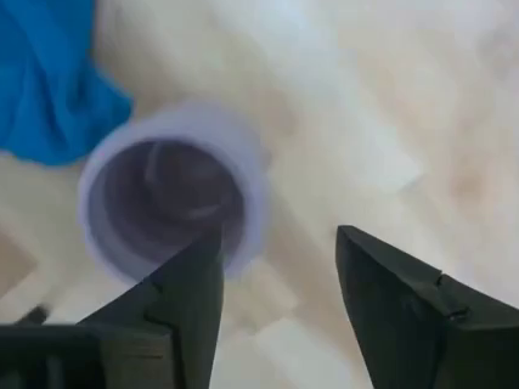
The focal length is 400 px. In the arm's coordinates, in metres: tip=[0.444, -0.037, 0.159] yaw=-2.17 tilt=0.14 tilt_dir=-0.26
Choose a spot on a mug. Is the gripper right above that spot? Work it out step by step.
Mug: at (169, 199)
Going straight down, the gripper lands at: (269, 145)
Offset right in the image ~ -0.063 m
Offset up in the image ~ -0.031 m
Image right, in the arm's axes = (cos(yaw), sin(yaw)) = (cos(-2.17), sin(-2.17)) = (-0.564, -0.826)
Image up, in the arm's axes = (-sin(yaw), cos(yaw)) = (0.826, -0.564)
Move = offset right * image right + offset up * image up = -0.063 * (-0.564, -0.826) + (-0.031) * (0.826, -0.564) = (0.010, 0.070) m
Target = tip + move = (0.444, -0.037) + (0.010, 0.070) = (0.454, 0.033) m
Distance to move = sqrt(0.010**2 + 0.070**2) = 0.071 m
Lined up (within 0.02 m)? 0.071 >= 0.02, so no
